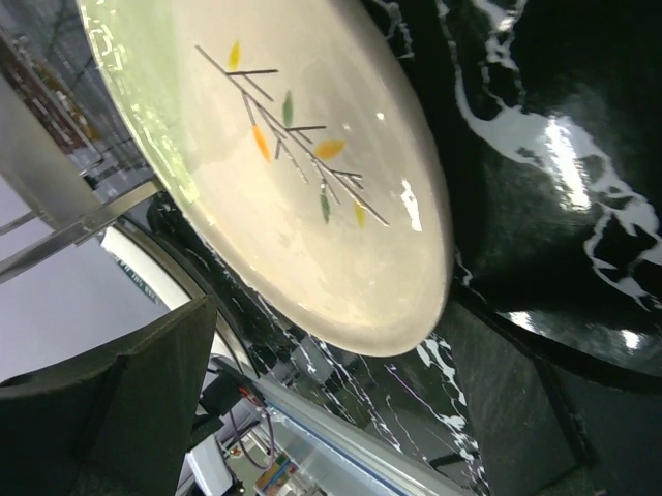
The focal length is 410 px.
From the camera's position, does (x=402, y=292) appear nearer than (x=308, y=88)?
No

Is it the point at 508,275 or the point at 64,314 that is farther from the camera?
the point at 64,314

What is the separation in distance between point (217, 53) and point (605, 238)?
0.13 meters

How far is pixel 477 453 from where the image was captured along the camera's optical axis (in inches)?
8.85

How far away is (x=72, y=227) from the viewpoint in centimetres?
24.5

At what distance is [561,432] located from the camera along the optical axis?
0.07m

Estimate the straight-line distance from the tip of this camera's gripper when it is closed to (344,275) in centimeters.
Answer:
3.1

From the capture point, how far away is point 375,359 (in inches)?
9.49

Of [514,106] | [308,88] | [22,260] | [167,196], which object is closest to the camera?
[514,106]

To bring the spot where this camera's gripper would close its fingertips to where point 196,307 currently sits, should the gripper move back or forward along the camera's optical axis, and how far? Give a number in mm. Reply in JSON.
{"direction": "back", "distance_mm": 21}

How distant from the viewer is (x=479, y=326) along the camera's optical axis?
114 mm

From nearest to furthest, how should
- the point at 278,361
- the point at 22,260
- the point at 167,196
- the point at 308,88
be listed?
1. the point at 308,88
2. the point at 22,260
3. the point at 167,196
4. the point at 278,361

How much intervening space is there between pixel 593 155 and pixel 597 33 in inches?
0.95

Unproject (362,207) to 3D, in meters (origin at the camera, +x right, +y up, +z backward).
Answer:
(0.009, 0.015, -0.137)

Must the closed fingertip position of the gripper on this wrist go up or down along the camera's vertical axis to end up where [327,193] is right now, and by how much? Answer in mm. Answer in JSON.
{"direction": "up", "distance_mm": 41}

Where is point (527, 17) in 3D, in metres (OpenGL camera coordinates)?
(0.037, 0.045, -0.077)

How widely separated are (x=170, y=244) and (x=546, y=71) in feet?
1.28

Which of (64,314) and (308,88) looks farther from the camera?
(64,314)

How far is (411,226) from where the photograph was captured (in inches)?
4.91

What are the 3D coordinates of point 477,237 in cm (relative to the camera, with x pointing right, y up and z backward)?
(4.3, 0.5, -12.3)

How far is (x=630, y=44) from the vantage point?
0.227ft

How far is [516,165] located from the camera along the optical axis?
3.87 inches

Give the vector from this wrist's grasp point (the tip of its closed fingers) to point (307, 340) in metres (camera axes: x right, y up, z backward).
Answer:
(-0.019, -0.048, -0.162)

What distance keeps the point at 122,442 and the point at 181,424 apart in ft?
0.11

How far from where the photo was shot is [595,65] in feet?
0.24

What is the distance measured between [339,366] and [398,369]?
0.08 m

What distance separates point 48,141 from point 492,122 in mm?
264
